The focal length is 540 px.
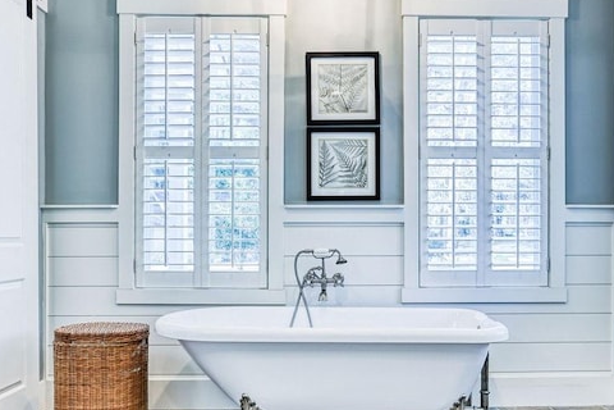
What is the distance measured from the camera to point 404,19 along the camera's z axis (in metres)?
3.31

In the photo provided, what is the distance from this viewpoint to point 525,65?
3.26 metres

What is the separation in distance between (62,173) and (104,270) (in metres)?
0.65

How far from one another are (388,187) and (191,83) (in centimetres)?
134

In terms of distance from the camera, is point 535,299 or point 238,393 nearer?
point 238,393

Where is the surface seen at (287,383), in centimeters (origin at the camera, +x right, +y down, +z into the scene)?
(-9, 84, 253)

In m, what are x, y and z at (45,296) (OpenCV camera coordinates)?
(-1.58, 0.56, 3.35)

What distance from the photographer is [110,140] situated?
11.2 feet

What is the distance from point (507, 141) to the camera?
10.7 ft

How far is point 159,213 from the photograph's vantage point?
3307 mm

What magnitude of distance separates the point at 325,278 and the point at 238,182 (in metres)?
0.78

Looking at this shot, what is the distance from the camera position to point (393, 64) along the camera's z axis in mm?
3338

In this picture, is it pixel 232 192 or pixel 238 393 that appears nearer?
pixel 238 393

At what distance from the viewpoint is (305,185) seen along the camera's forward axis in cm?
334

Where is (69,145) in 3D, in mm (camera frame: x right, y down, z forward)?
(-1448, -361, 3407)

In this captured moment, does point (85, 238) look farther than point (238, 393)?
Yes

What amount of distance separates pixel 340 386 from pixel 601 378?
1798 millimetres

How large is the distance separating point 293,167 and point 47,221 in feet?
4.99

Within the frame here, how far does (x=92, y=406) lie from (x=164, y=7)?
2.29 metres

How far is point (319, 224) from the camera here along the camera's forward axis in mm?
3307

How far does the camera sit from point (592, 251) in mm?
3262
